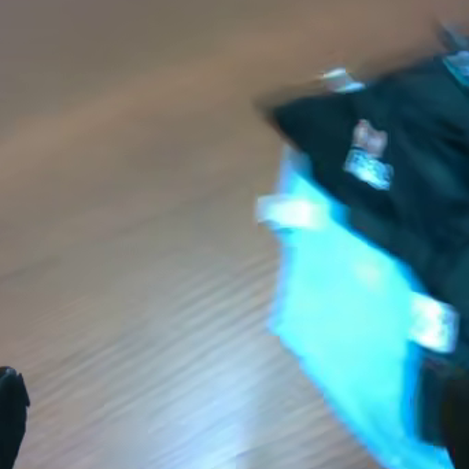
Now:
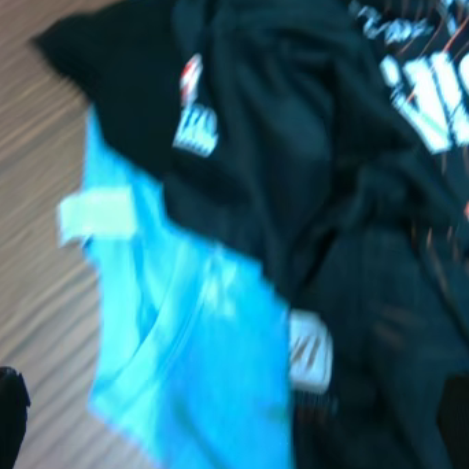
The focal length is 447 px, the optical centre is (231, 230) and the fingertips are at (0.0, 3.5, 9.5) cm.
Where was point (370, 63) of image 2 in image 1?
out of view
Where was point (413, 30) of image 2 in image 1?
out of view
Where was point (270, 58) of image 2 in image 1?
[428, 136]
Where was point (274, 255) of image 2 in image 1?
[421, 256]
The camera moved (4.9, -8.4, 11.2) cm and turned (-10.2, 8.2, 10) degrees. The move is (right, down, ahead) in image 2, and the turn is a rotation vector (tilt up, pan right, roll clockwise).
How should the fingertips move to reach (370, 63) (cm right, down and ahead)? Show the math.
Match in image 1: out of view, so can't triangulate
Depth ~ 23.3 cm
Right of the camera = (x - centre x) * depth / focal length = (370 - 231) * 23.3 / 447 = 7.2 cm
Down from the camera = (y - centre y) * depth / focal length = (63 - 230) * 23.3 / 447 = -8.7 cm
From the fingertips = (right, down, depth) - fingertips = (7.2, -8.7, 23.3) - (0.0, 3.5, 9.5) = (7.2, -12.2, 13.8) cm
Is that point where the fingertips would close? no
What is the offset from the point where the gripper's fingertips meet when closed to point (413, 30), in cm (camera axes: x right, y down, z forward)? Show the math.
Match in image 1: out of view, so can't triangulate
Depth ~ 24.1 cm
Right of the camera = (x - centre x) * depth / focal length = (413 - 231) * 24.1 / 447 = 9.8 cm
Down from the camera = (y - centre y) * depth / focal length = (30 - 230) * 24.1 / 447 = -10.8 cm
From the fingertips = (right, down, depth) - fingertips = (9.8, -10.8, 24.1) - (0.0, 3.5, 9.5) = (9.8, -14.3, 14.6) cm
Is that point where the fingertips would close? no
